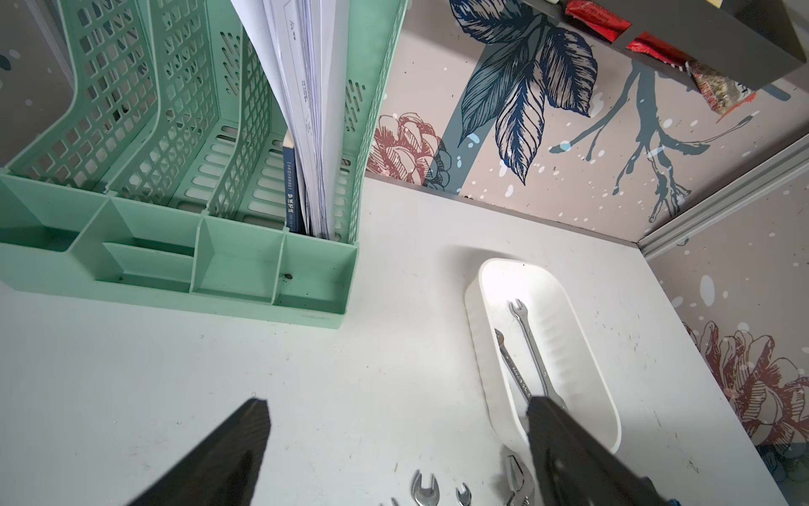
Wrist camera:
### Determine how far the end effector tips are from the box located at column 474, row 324. (in cm)
My estimate: 34.5 cm.

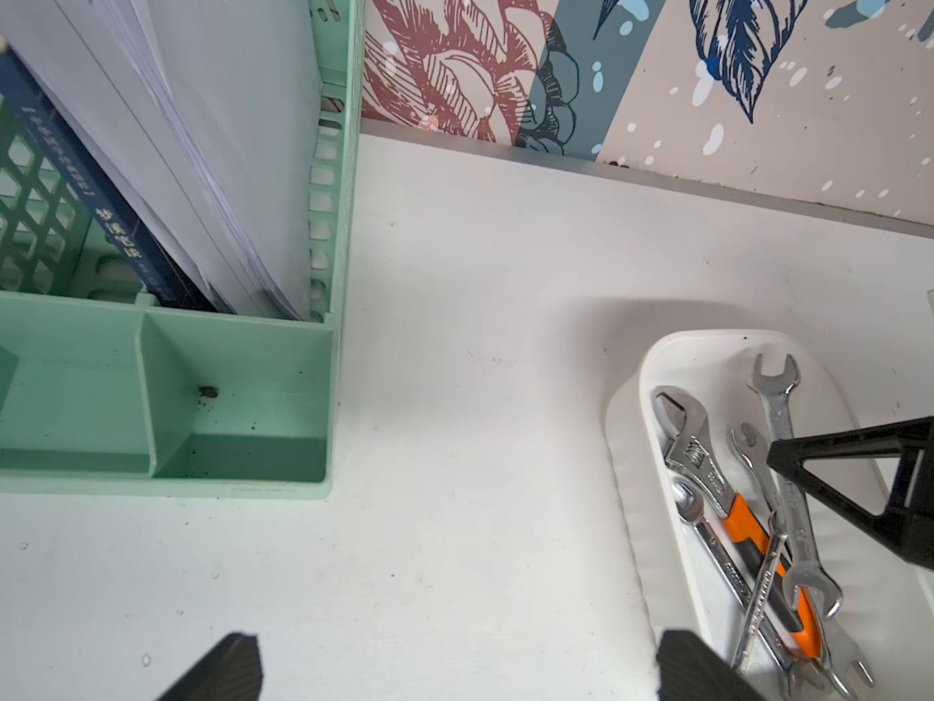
### Determine how far the end effector tips are from the thin silver wrench located at column 759, row 592. (in cm)
My estimate: 30.1 cm.

